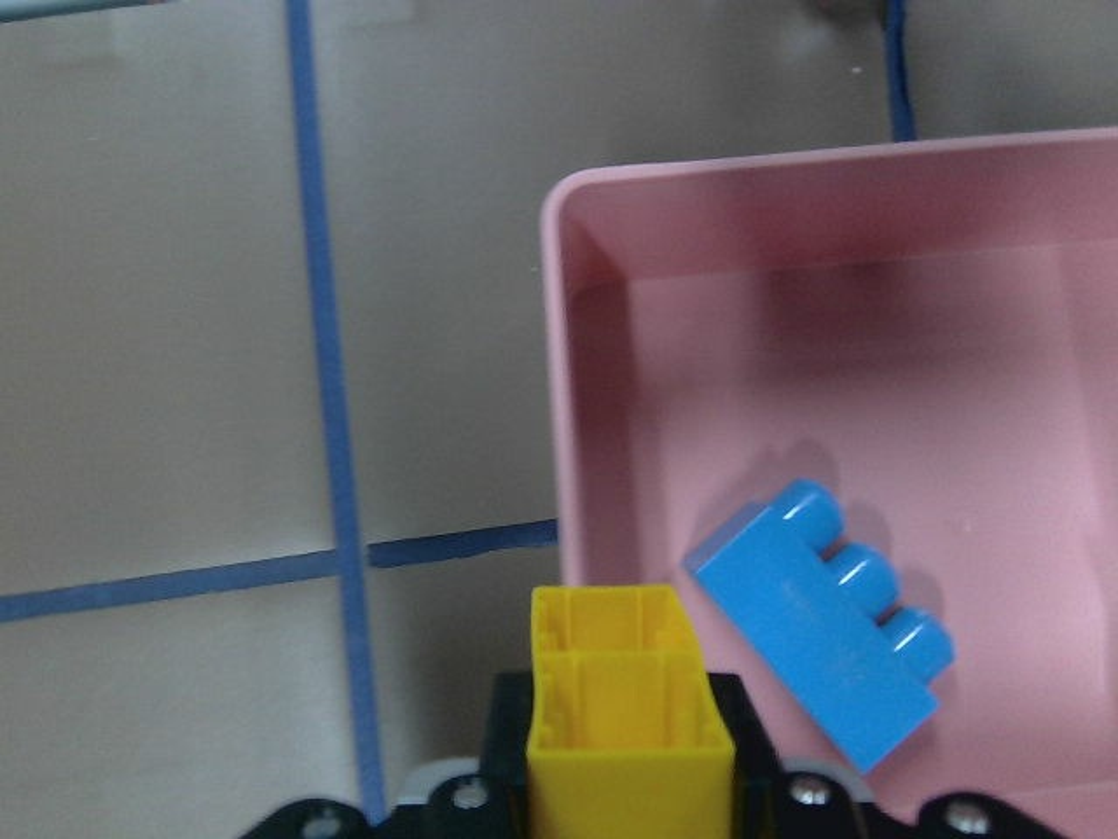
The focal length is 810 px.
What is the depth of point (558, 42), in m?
0.34
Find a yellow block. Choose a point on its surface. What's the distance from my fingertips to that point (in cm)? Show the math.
Where the fingertips would meet: pixel (626, 712), depth ≈ 16.0 cm
Yellow block: pixel (631, 764), depth ≈ 11.9 cm
Ahead = object depth − fingertip depth = 11.9 − 16.0 = -4.1 cm
Right of the fingertips ≈ -0.2 cm
Down from the fingertips ≈ -0.7 cm
Straight-line distance = √(ahead² + right² + down²) = √((-4.1)² + (-0.2)² + (-0.7)²) = 4.2 cm
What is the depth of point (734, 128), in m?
0.34
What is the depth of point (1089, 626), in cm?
32.8
